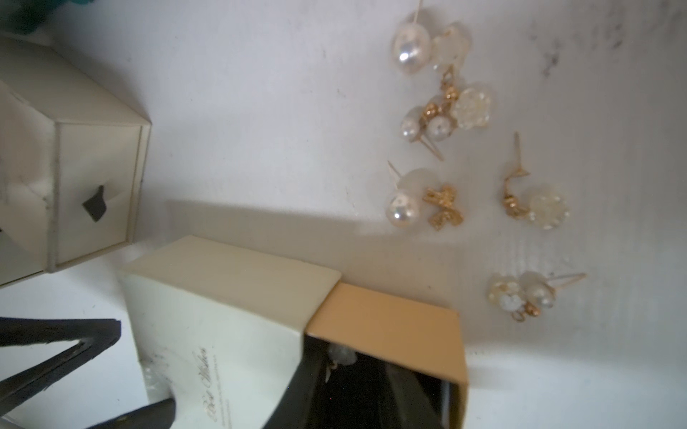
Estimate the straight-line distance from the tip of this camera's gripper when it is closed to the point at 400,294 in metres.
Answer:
0.030

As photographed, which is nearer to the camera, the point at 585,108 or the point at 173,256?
the point at 585,108

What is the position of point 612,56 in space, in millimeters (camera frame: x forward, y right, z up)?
(67, 75, 41)

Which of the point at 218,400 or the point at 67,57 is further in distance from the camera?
the point at 67,57

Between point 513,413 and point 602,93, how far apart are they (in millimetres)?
116

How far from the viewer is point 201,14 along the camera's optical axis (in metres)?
0.099

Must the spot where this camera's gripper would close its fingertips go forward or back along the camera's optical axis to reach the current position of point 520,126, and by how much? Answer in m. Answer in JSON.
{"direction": "back", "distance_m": 0.018}

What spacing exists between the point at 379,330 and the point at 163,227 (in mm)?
136

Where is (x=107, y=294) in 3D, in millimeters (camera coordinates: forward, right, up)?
(174, -172, -56)

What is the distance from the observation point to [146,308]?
0.104m

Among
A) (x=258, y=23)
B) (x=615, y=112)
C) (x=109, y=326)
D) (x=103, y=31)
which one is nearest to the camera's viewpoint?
(x=615, y=112)

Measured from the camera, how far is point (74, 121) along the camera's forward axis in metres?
0.096

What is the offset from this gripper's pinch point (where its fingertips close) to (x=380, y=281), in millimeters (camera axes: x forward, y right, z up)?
(10, 15, 22)

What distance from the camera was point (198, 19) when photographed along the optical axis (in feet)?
0.326

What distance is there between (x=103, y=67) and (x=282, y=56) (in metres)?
0.104

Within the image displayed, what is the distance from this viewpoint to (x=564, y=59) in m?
0.070

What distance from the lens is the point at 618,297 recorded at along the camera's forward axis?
8.0cm

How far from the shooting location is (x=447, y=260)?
0.094m

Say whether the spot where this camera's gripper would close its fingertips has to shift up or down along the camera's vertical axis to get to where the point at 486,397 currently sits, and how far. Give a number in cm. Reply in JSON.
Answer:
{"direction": "down", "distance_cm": 2.4}

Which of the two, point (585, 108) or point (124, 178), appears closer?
point (585, 108)

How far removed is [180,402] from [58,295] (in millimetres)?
169

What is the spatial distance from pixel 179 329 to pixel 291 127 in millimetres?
91

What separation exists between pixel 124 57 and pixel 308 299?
0.460 ft

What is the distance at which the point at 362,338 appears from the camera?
0.078 meters

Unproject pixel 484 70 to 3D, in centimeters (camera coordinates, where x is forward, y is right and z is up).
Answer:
(7.6, 4.4, 4.2)

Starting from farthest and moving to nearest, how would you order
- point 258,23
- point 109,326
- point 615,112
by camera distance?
point 109,326 → point 258,23 → point 615,112

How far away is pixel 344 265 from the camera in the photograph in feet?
0.354
